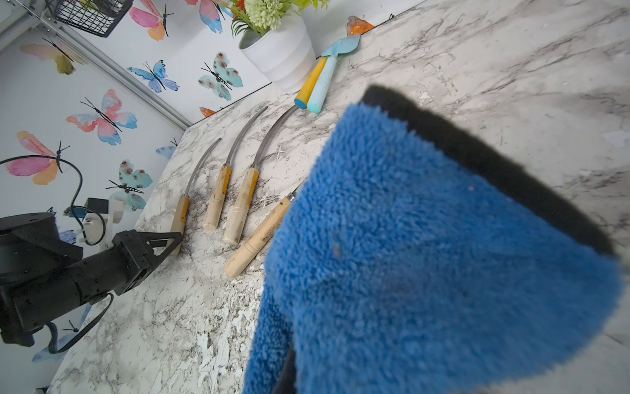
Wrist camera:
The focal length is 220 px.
Prompt: Determine whether the spot at pixel (216, 73) or the spot at pixel (545, 109) is closer to the camera.
1) the spot at pixel (216, 73)
2) the spot at pixel (545, 109)
Response: 2) the spot at pixel (545, 109)

Prompt: Can you estimate how far the spot at pixel (545, 109) is from the spot at pixel (167, 227)?
1) 424 mm
2) 642 mm
Response: 2) 642 mm

Prompt: How far away from the viewer does the spot at pixel (269, 28) sit?
1) 352 mm
2) 183 mm
Response: 1) 352 mm

Prompt: between the spot at pixel (280, 19) and the spot at pixel (167, 227) which is further from camera
1) the spot at pixel (280, 19)
2) the spot at pixel (167, 227)
Response: 2) the spot at pixel (167, 227)

Prompt: does the spot at pixel (144, 101) sit further than 1100 mm away from the lens
1) Yes
2) No
Response: 2) No

Prompt: Tell me the distance between the camera and the spot at pixel (106, 218).
1) 1045 mm
2) 604 mm
3) 1808 mm
4) 349 mm
Response: 4) 349 mm

Prompt: Could you tell me how far apart the spot at pixel (269, 28) and the spot at pixel (144, 101) really are?
1) 2016 mm
2) 1093 mm
3) 593 mm
Response: 3) 593 mm

